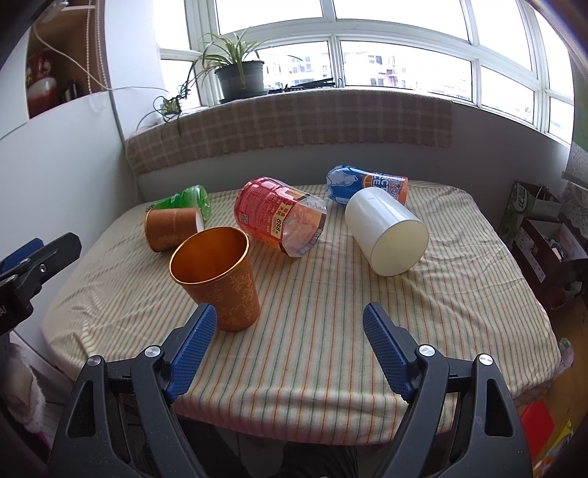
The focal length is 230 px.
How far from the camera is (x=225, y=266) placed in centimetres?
22.4

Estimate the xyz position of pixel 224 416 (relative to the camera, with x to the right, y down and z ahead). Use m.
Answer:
(-0.054, 0.141, 0.141)

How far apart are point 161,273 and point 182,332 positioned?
0.831 ft

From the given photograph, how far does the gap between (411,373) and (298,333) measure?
148mm

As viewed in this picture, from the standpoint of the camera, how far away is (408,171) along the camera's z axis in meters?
0.485

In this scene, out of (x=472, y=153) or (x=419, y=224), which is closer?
(x=419, y=224)

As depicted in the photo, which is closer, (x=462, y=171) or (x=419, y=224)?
(x=419, y=224)

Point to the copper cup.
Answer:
(217, 276)

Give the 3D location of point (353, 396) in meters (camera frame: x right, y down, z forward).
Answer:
(0.048, 0.115, 0.139)

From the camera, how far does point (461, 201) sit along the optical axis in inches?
12.86

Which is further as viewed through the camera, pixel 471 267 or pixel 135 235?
pixel 135 235

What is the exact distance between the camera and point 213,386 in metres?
0.161

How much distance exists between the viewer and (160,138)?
51.4 centimetres

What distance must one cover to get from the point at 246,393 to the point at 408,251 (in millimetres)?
206

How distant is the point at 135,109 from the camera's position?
0.534 m

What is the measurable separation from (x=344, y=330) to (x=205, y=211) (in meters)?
0.302

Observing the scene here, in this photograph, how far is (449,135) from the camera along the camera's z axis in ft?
1.309

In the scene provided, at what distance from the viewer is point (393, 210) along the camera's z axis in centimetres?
21.2
